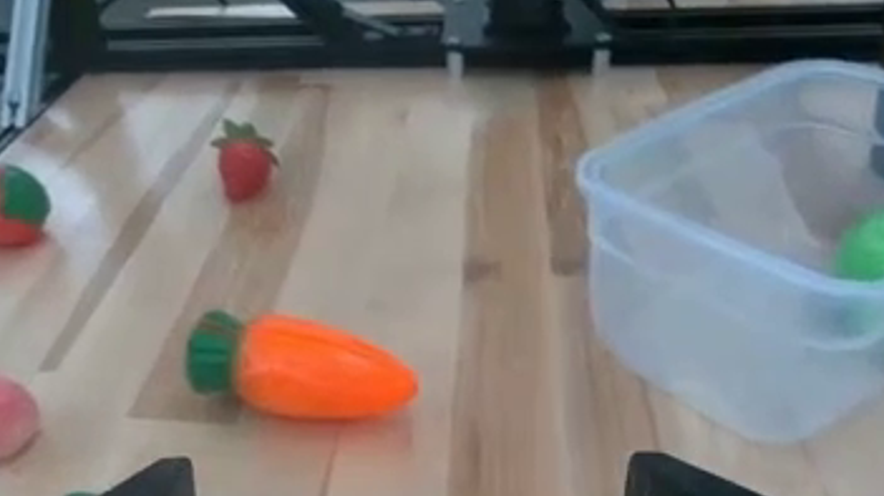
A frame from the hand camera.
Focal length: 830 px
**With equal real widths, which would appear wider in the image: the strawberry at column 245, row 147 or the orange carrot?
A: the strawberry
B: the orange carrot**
B

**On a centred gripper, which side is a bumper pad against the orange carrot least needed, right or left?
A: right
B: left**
A

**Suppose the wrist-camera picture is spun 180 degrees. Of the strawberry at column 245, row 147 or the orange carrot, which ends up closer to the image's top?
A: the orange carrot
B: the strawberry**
A

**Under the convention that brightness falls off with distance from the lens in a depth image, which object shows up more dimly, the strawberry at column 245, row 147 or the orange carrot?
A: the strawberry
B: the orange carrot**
A

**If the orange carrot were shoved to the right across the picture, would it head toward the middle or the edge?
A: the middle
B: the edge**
A

